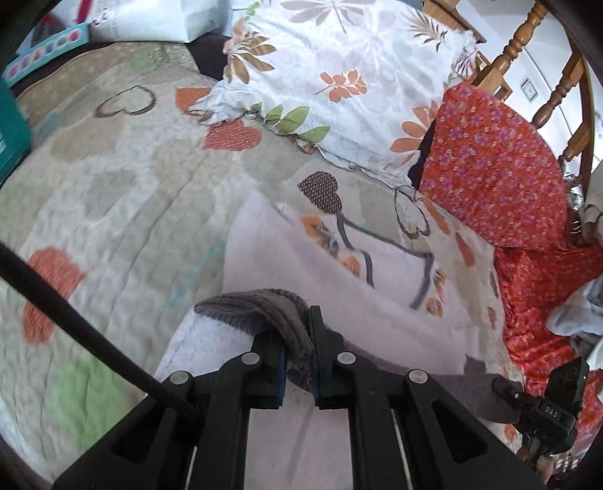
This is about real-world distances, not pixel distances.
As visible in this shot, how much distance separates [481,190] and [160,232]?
675 mm

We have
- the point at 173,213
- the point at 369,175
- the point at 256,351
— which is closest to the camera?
the point at 256,351

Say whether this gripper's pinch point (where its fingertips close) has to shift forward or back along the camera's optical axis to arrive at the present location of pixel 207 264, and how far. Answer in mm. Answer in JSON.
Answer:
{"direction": "forward", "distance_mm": 79}

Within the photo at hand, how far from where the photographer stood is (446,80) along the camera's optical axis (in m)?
0.260

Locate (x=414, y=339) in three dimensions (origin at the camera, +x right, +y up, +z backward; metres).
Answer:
(0.136, -0.103, -0.233)

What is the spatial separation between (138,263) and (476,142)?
63.4 cm

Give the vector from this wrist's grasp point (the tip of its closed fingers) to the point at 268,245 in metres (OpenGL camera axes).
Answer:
(-0.029, 0.041, -0.093)

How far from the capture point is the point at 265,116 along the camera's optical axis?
0.320 m

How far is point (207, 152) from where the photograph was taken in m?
0.264

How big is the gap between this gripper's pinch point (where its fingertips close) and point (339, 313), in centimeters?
9.7

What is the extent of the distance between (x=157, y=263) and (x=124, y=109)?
26.7 centimetres

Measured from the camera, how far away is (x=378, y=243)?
1.020 feet

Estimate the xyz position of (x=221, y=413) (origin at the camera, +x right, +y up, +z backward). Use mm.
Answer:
(-22, -45, -50)

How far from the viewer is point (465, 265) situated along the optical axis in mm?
414

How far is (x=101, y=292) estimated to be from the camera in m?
0.141

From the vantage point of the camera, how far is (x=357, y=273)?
0.258 meters

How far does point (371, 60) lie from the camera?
0.854 feet

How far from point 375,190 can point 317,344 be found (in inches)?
13.62

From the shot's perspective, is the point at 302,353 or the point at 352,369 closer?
the point at 352,369

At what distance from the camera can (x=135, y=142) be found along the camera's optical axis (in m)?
0.216

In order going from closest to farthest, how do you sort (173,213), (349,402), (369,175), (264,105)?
1. (349,402)
2. (173,213)
3. (264,105)
4. (369,175)

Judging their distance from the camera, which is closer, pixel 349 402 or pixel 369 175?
pixel 349 402

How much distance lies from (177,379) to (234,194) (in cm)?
22.7

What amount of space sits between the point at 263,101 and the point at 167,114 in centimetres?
15.2

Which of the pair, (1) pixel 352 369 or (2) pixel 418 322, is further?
(2) pixel 418 322

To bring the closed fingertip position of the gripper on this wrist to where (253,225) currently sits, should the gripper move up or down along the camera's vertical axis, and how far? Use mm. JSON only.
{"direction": "up", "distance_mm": 61}

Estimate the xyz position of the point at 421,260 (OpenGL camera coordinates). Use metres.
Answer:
(0.190, -0.013, -0.324)
